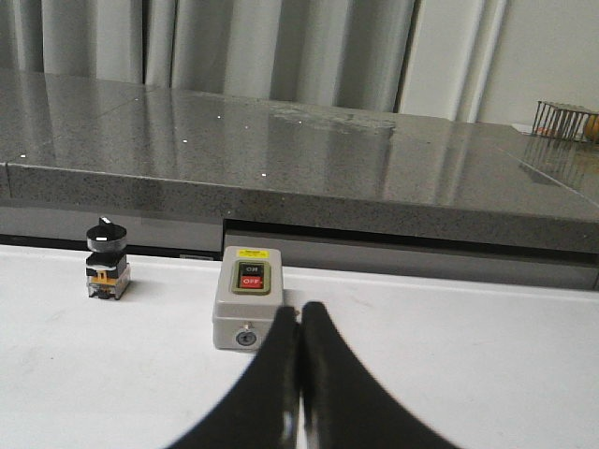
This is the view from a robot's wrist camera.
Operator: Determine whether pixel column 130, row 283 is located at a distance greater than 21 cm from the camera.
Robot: Yep
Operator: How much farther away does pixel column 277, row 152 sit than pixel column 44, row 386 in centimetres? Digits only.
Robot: 31.6
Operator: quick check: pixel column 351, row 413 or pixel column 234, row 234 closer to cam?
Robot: pixel column 351, row 413
